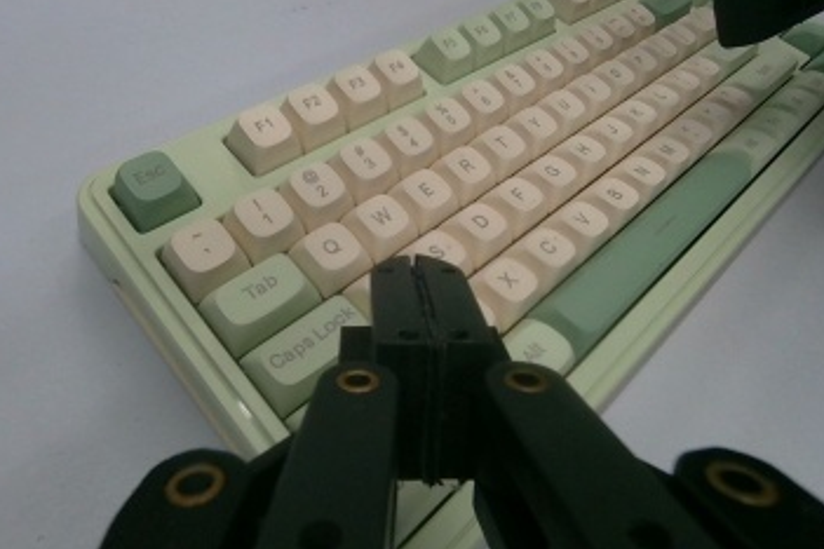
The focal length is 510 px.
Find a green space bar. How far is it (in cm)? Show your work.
Pixel: (585, 306)
Endpoints: (613, 239), (654, 281)
Apparent size = √((654 - 613)² + (281 - 239)²) = 59 px
Real size ≈ 1.7 cm
Depth = focal length · real size / apparent size = 510 · 1.7 / 59 = 14.7 cm
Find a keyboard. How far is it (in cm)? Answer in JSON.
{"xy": [569, 148], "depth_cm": 17.9}
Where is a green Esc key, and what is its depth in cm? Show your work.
Pixel: (153, 193)
Endpoints: (136, 157), (168, 220)
Apparent size = √((168 - 136)² + (220 - 157)²) = 71 px
Real size ≈ 1.9 cm
Depth = focal length · real size / apparent size = 510 · 1.9 / 71 = 13.6 cm
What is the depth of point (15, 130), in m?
0.199
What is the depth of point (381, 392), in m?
0.070
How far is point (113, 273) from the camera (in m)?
0.150
